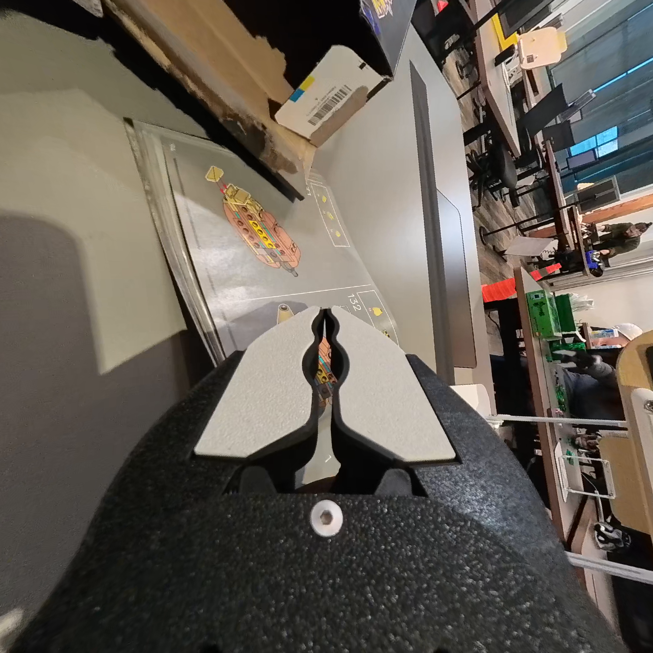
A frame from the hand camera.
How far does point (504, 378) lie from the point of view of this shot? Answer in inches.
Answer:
Approximately 61.8 in.
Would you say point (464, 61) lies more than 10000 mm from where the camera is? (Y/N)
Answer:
N
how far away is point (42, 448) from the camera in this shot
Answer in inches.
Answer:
I'd say 3.9 in.
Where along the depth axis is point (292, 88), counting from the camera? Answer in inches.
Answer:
8.4 in.
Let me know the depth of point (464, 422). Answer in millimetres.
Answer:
73 mm, roughly.
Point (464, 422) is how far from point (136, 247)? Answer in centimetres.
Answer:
Somewhere around 15.1 cm.
